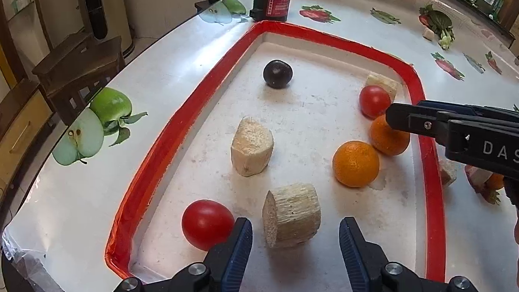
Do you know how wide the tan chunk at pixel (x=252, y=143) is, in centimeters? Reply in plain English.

Edge to edge, the tan chunk at pixel (x=252, y=143) spans 2.7 cm.

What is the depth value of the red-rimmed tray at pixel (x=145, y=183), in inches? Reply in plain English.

From the lens, the red-rimmed tray at pixel (x=145, y=183) is about 5.1 in away.

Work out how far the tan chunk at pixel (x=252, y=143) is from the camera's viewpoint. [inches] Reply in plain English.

In camera coordinates, the tan chunk at pixel (x=252, y=143) has a depth of 5.9 in.

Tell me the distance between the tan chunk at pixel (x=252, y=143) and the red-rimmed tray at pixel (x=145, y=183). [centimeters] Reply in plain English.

The actual distance between the tan chunk at pixel (x=252, y=143) and the red-rimmed tray at pixel (x=145, y=183) is close to 7.6 cm.

